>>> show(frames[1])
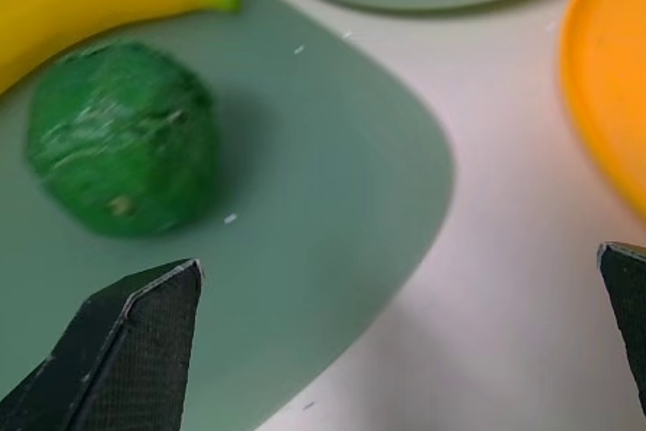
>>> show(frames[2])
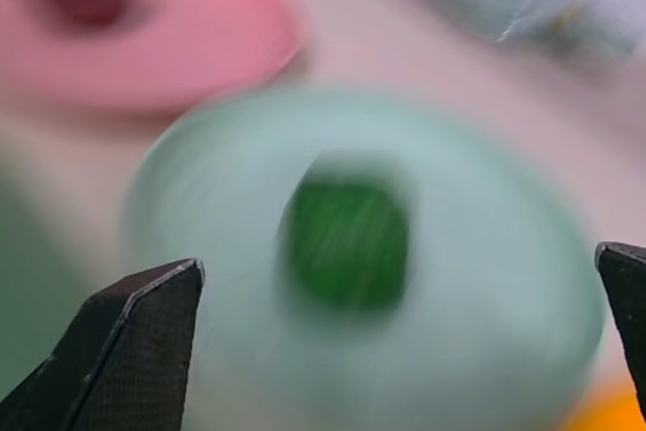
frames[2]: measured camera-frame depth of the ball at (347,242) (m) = 0.21
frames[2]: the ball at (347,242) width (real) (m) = 0.05
